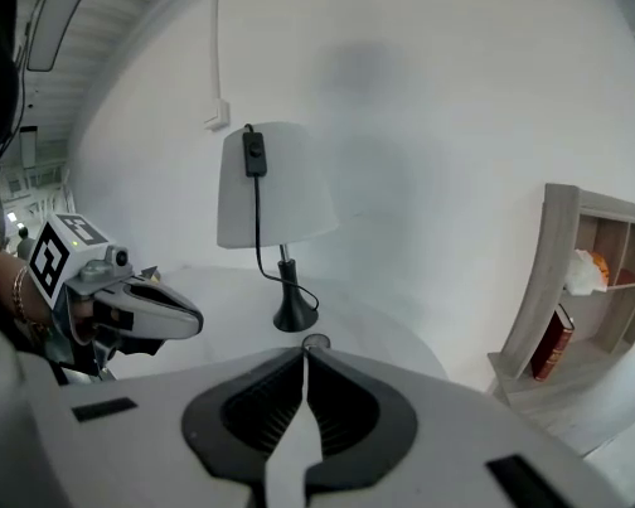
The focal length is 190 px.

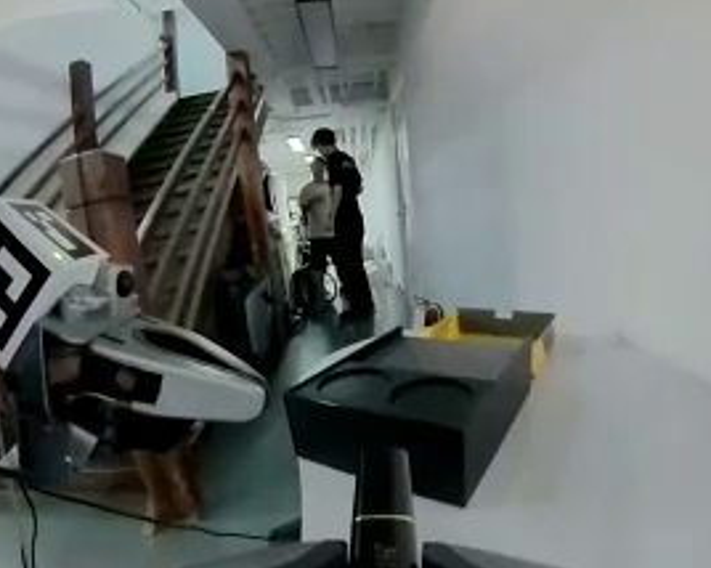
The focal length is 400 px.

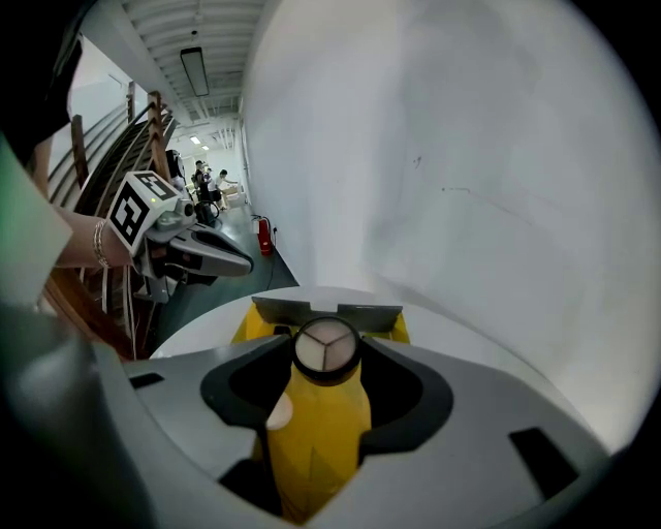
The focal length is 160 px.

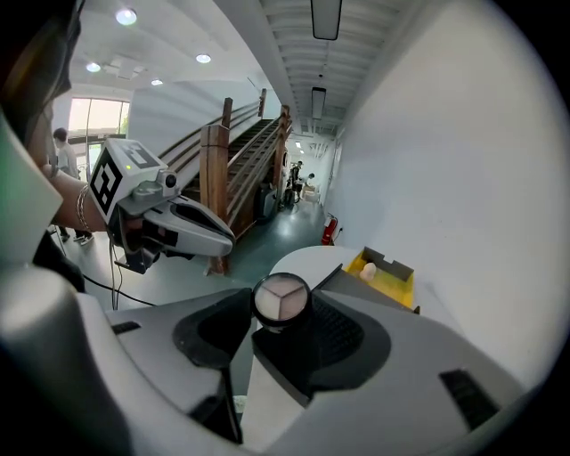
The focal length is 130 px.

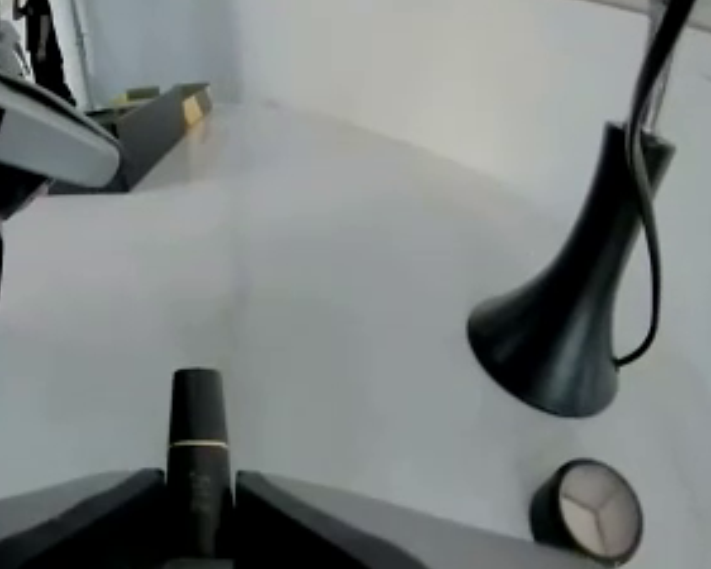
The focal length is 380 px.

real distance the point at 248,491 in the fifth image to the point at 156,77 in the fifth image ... 1742 mm
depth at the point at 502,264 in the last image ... 328 mm
